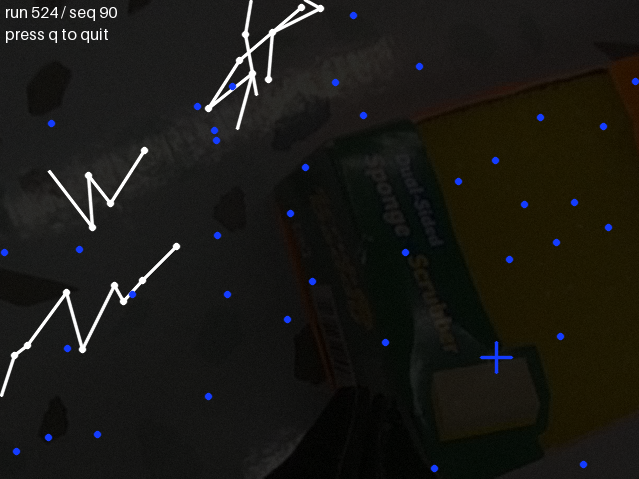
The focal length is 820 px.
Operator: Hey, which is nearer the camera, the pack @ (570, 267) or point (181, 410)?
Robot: The pack @ (570, 267)
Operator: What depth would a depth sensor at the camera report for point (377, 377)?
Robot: ~15.9 centimeters
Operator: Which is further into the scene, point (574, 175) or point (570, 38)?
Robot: Point (570, 38)
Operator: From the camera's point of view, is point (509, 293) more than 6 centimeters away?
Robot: Yes
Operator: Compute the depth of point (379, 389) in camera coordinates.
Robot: ~16.0 centimeters
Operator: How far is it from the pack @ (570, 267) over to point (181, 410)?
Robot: ~10.0 centimeters
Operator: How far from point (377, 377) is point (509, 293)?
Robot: ~3.1 centimeters
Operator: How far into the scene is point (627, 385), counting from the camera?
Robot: ~15.7 centimeters
